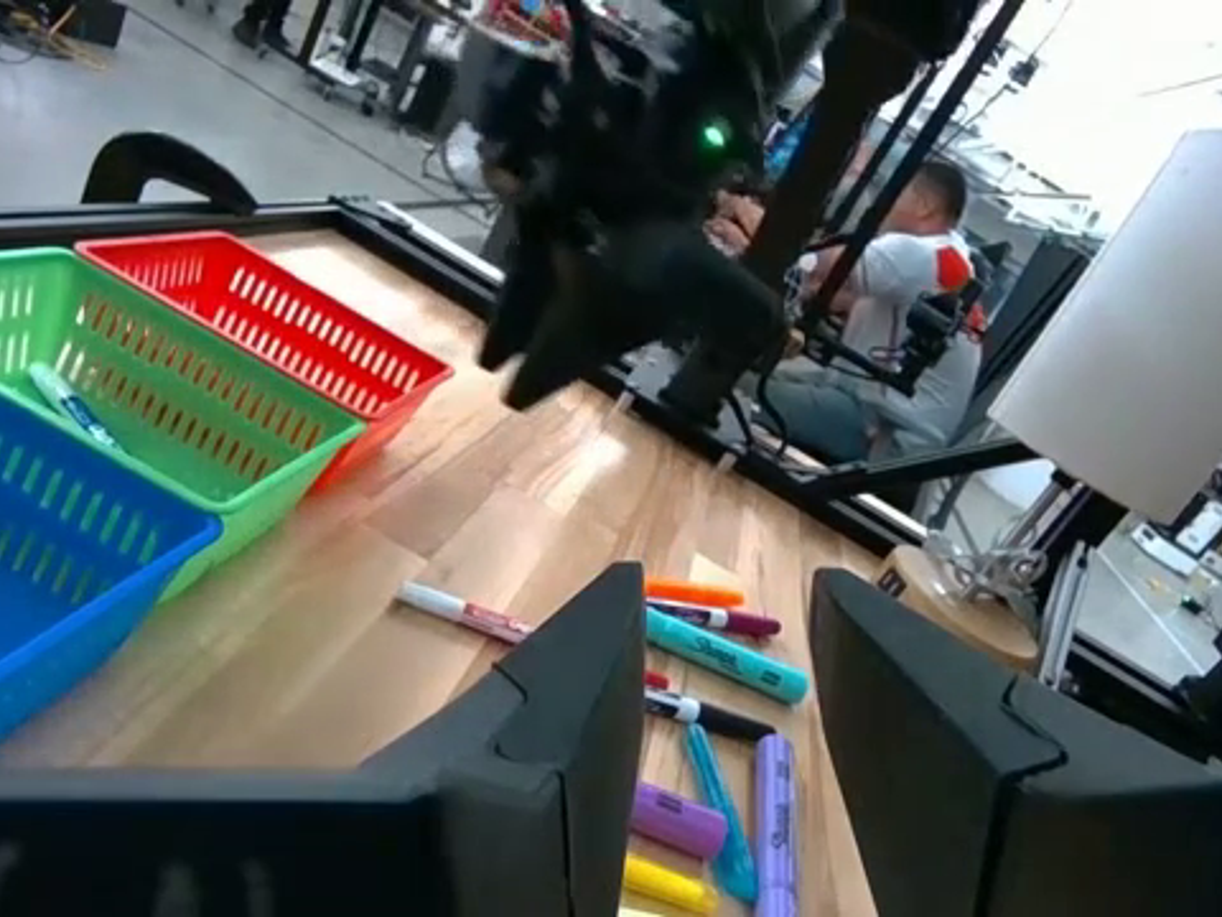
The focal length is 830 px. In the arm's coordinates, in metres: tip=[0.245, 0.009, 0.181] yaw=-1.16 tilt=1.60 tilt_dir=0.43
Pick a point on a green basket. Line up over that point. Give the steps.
Green basket: at (230, 434)
Where the gripper would land: below the picture
Error right in the picture ≈ -0.155 m
Error up in the picture ≈ 0.256 m
Picture right, in the arm's axes = (cos(yaw), sin(yaw)) = (cos(-1.16), sin(-1.16)) = (0.399, -0.917)
Picture up, in the arm's axes = (-sin(yaw), cos(yaw)) = (0.917, 0.399)
Move = error right × picture right + error up × picture up = -0.155 × (0.399, -0.917) + 0.256 × (0.917, 0.399) = (0.173, 0.244) m
New position = tip + move = (0.245, 0.009) + (0.173, 0.244) = (0.418, 0.253) m
Distance to move = √(0.173² + 0.244²) = 0.299 m
Already lined up (within 0.02 m)? 0.299 ≥ 0.02, so no
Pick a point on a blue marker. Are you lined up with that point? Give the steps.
Blue marker: at (731, 864)
Where the gripper would land: below the picture
Error right in the picture ≈ 0.114 m
Error up in the picture ≈ 0.164 m
Picture right, in the arm's axes = (cos(yaw), sin(yaw)) = (cos(-1.16), sin(-1.16)) = (0.399, -0.917)
Picture up, in the arm's axes = (-sin(yaw), cos(yaw)) = (0.917, 0.399)
Move = error right × picture right + error up × picture up = 0.114 × (0.399, -0.917) + 0.164 × (0.917, 0.399) = (0.196, -0.039) m
New position = tip + move = (0.245, 0.009) + (0.196, -0.039) = (0.441, -0.030) m
Distance to move = √(0.196² + (-0.039)²) = 0.200 m
Lined up (within 0.02 m)? 0.200 ≥ 0.02, so no
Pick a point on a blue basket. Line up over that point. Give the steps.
Blue basket: at (19, 543)
Where the gripper would land: below the picture
Error right in the picture ≈ -0.165 m
Error up in the picture ≈ 0.147 m
Picture right, in the arm's axes = (cos(yaw), sin(yaw)) = (cos(-1.16), sin(-1.16)) = (0.399, -0.917)
Picture up, in the arm's axes = (-sin(yaw), cos(yaw)) = (0.917, 0.399)
Move = error right × picture right + error up × picture up = -0.165 × (0.399, -0.917) + 0.147 × (0.917, 0.399) = (0.069, 0.210) m
New position = tip + move = (0.245, 0.009) + (0.069, 0.210) = (0.314, 0.219) m
Distance to move = √(0.069² + 0.210²) = 0.221 m
Already lined up (within 0.02 m)? 0.221 ≥ 0.02, so no
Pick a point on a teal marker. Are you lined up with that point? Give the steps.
Teal marker: at (681, 638)
Where the gripper would land: below the picture
Error right in the picture ≈ 0.085 m
Error up in the picture ≈ 0.298 m
Picture right, in the arm's axes = (cos(yaw), sin(yaw)) = (cos(-1.16), sin(-1.16)) = (0.399, -0.917)
Picture up, in the arm's axes = (-sin(yaw), cos(yaw)) = (0.917, 0.399)
Move = error right × picture right + error up × picture up = 0.085 × (0.399, -0.917) + 0.298 × (0.917, 0.399) = (0.307, 0.041) m
New position = tip + move = (0.245, 0.009) + (0.307, 0.041) = (0.552, 0.050) m
Distance to move = √(0.307² + 0.041²) = 0.310 m
Lined up (within 0.02 m)? 0.310 ≥ 0.02, so no
